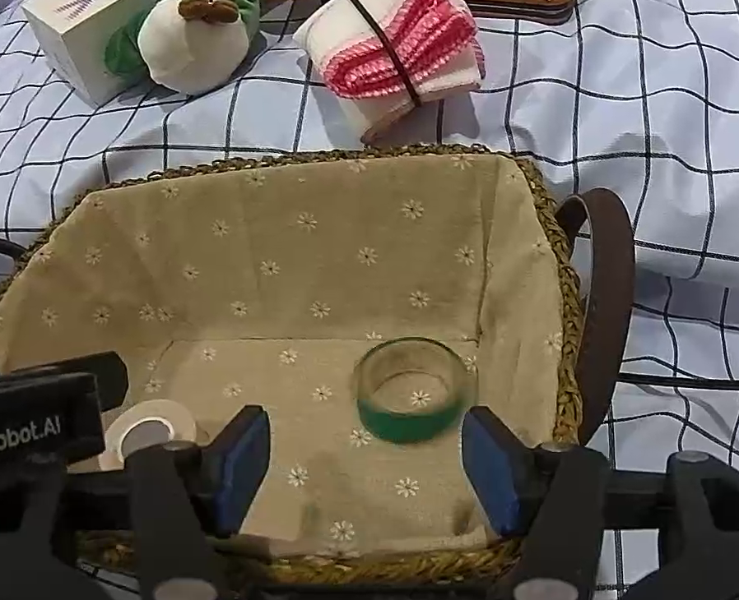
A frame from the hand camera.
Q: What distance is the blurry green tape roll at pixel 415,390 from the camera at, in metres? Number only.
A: 0.266
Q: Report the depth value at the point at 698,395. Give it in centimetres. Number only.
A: 24.2
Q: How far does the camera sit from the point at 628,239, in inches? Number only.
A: 6.1
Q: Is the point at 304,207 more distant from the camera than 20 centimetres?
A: yes
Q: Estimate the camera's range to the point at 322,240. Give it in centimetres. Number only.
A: 27.4
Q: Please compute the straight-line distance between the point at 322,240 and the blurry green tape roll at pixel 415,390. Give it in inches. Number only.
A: 3.1
